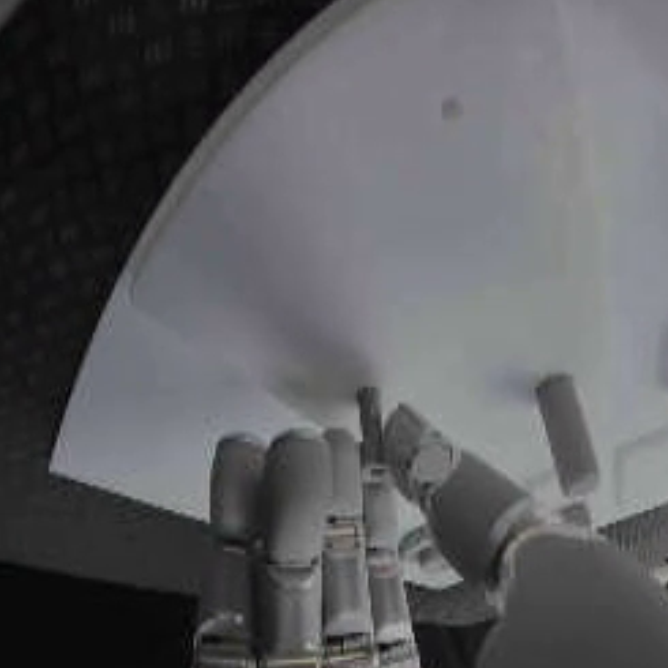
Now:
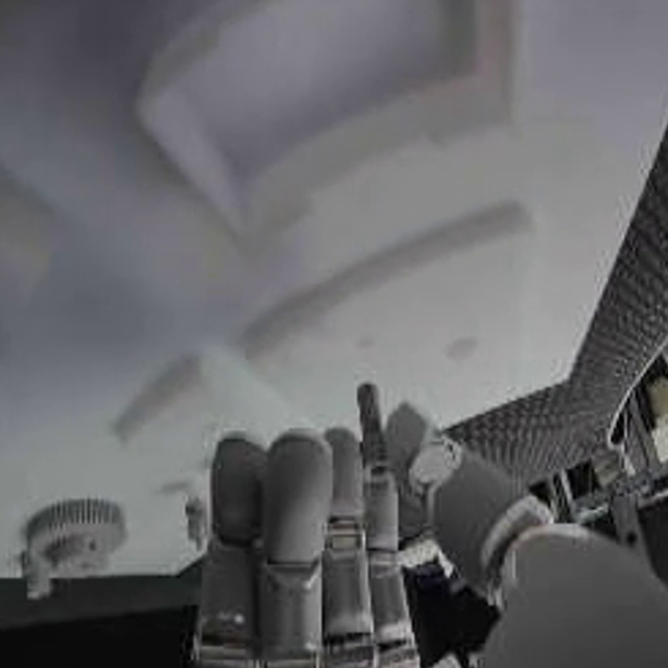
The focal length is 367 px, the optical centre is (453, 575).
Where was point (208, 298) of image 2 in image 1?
[628, 426]
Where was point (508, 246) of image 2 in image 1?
out of view
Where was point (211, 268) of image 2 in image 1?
[640, 415]
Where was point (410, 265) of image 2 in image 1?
out of view
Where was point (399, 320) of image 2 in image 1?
out of view
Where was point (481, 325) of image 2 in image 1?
out of view
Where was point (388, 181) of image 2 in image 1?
out of view
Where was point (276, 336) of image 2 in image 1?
[639, 447]
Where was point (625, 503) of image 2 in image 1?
out of view
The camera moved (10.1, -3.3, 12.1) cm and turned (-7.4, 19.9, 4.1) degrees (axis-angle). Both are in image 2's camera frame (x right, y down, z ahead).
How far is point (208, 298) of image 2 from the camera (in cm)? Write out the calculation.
In image 1: (628, 426)
Lens distortion: too large to triangulate
Estimated depth ≈ 8.5 cm
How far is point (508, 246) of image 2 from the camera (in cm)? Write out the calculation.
In image 1: out of view, so can't triangulate
Estimated depth ≈ 11.3 cm
